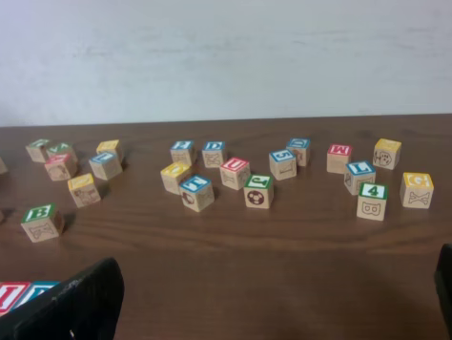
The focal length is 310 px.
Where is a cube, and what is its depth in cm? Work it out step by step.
Location: (418, 183)
Edges: (417, 173), (417, 207)
Apparent size = 207 - 173 = 34 px
Real size ≈ 4.0 cm
Distance from the camera = focal length * real size / apparent size = 310 * 4.0 / 34 = 36.5 cm
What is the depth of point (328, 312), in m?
0.26
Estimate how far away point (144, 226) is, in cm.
36.9
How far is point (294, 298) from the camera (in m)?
0.27
